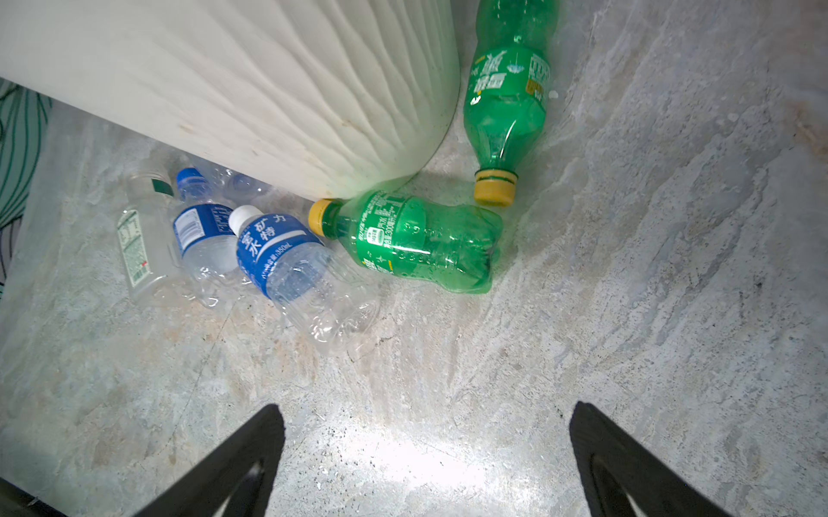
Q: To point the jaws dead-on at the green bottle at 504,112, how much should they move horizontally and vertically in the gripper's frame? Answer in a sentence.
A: To line the gripper up with the green bottle at 504,112 in its own frame, it should move 58 mm to the right and 79 mm up.
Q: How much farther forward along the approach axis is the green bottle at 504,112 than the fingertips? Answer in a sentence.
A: Counting only the direction the gripper points, the green bottle at 504,112 is ahead of the jaw tips by 160 mm.
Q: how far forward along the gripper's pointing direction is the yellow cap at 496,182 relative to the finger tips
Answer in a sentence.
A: To be level with the yellow cap at 496,182, the gripper must still advance 147 mm.
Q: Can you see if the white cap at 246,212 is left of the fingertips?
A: yes
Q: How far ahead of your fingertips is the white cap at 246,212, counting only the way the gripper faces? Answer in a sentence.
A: The approach-axis offset between the TCP and the white cap at 246,212 is 200 mm.
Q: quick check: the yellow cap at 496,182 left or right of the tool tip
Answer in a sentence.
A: Relative to my fingers, the yellow cap at 496,182 is on my right.
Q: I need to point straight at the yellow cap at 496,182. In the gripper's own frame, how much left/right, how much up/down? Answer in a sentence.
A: To center the yellow cap at 496,182 on the tool axis, the gripper moves 54 mm to the right and 37 mm up.
